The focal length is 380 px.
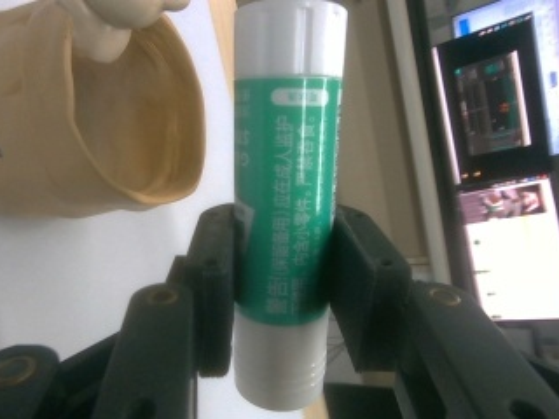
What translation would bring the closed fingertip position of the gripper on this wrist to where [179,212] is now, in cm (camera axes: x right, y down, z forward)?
(-6.6, -0.5, 13.6)

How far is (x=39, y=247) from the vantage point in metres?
0.160

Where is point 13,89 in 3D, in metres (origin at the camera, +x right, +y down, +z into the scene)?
(-0.081, -0.036, 0.108)

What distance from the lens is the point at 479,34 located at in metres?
1.512

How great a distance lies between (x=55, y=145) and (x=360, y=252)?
0.296ft

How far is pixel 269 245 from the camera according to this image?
0.074m

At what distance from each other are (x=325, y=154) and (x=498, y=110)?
5.729 ft

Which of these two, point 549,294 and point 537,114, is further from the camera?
point 549,294

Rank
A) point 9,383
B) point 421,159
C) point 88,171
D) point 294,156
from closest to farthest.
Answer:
point 9,383, point 294,156, point 88,171, point 421,159

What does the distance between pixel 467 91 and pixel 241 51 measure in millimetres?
1750

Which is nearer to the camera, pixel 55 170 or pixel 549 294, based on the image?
pixel 55 170

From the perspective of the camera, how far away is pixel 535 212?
1595 millimetres

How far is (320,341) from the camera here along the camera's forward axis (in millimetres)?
84

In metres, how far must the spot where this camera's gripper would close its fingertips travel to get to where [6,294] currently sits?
0.119

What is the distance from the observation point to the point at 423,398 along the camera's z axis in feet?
0.207

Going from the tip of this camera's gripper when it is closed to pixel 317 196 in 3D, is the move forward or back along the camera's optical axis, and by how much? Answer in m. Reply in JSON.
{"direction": "back", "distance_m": 0.039}

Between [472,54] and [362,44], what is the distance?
0.454 metres

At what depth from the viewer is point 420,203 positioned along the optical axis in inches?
56.44

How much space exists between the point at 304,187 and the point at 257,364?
40 millimetres

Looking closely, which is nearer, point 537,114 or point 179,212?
point 179,212

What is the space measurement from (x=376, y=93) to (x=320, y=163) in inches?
58.68

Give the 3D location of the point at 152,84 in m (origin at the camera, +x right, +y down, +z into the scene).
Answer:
(-0.051, -0.050, 0.149)

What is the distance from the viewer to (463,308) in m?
0.064

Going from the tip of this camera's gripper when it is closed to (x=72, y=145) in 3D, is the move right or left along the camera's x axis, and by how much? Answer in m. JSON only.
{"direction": "left", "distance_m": 0.058}

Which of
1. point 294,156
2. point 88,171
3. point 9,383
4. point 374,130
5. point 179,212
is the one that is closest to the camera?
point 9,383

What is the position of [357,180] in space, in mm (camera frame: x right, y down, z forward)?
(308, -116, 1559)

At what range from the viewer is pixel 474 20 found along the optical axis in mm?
3208
